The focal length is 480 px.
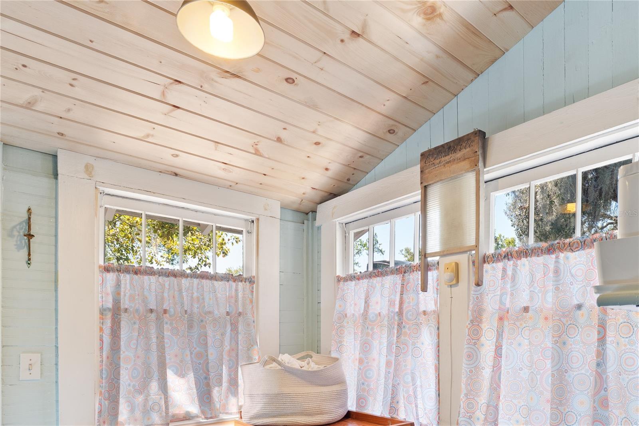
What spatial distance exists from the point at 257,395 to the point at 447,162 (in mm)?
1487

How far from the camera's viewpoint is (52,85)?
2.01 meters

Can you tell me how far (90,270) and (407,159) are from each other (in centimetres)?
180

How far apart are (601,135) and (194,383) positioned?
2311 millimetres

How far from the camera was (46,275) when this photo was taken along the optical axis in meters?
2.29

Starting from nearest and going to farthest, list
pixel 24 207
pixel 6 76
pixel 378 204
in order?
pixel 6 76 → pixel 24 207 → pixel 378 204

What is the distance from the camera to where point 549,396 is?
1870 millimetres

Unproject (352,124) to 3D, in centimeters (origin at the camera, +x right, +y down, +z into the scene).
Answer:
(18, -48, 258)

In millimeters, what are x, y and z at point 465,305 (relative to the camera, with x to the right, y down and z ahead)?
(687, 434, 2234)

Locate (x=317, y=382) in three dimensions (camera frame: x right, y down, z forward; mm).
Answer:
(-9, 862, 2426)

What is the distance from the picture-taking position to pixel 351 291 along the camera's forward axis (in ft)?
9.71

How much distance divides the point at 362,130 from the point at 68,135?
149 cm

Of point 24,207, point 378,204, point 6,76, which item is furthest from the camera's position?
point 378,204

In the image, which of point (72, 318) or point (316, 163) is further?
point (316, 163)

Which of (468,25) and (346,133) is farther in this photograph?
(346,133)

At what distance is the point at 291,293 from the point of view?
3258 millimetres

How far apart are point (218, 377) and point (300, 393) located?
0.61 metres

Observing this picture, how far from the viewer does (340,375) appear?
8.27 ft

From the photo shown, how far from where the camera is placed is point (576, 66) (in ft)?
6.59

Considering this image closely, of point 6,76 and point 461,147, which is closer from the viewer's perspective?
point 6,76

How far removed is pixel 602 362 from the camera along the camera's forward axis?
1.72m

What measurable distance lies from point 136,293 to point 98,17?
137 cm

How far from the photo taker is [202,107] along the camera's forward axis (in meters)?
2.28
